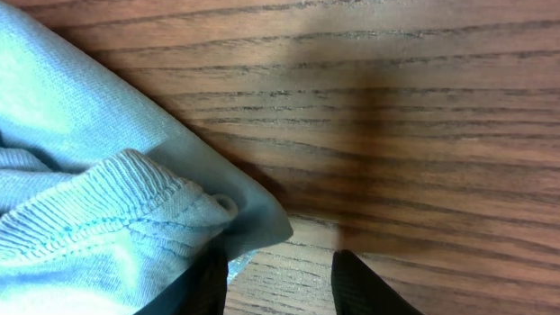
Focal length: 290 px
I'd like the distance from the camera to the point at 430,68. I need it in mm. 85
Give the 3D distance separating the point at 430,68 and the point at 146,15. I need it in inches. 3.6
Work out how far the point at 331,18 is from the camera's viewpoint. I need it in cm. 8.6
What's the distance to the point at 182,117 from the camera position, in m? 0.103
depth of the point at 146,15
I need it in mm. 96
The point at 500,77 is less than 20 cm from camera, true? yes
